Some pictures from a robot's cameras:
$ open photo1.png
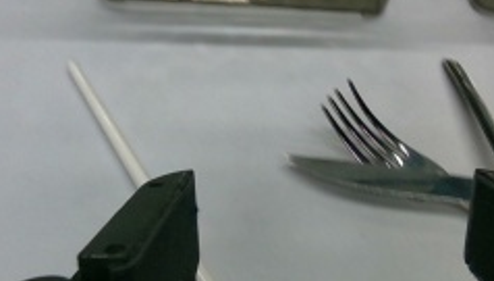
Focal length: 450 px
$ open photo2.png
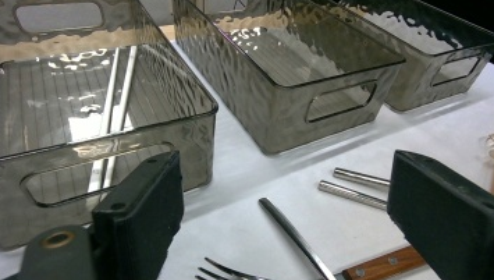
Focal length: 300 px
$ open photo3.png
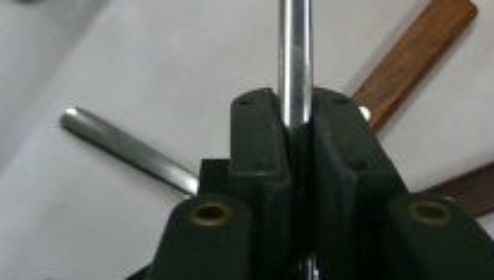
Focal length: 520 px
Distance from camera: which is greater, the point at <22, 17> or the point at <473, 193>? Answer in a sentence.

Between the point at <22, 17> and the point at <473, 193>, the one lying at greater depth is the point at <22, 17>.

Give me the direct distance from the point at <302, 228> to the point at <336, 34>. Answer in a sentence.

The estimated distance from the point at <336, 34> to the point at <302, 228> is 119 millimeters.

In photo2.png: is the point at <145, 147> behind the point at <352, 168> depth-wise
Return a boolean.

false

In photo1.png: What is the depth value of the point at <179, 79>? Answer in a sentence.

The camera sees the point at <179, 79> at a depth of 210 millimeters.

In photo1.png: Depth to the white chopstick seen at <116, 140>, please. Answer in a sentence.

Measured from the camera, the white chopstick seen at <116, 140> is 189 millimeters away.

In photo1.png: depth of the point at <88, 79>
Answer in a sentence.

In camera coordinates, the point at <88, 79> has a depth of 208 millimeters.

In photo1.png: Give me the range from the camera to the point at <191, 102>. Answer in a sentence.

Seen from the camera, the point at <191, 102> lies at a depth of 203 millimeters.

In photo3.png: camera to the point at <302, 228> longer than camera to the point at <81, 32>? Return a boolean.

false

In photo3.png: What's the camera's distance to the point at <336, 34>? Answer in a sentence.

Along the camera's viewing axis, the point at <336, 34> is 192 millimeters out.

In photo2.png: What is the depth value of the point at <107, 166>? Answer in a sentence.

The distance from the camera to the point at <107, 166> is 248 millimeters.

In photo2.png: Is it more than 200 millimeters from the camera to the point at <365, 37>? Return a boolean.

true

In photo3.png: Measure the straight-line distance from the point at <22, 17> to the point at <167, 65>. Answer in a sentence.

Between the point at <22, 17> and the point at <167, 65>, the distance is 62 millimeters.

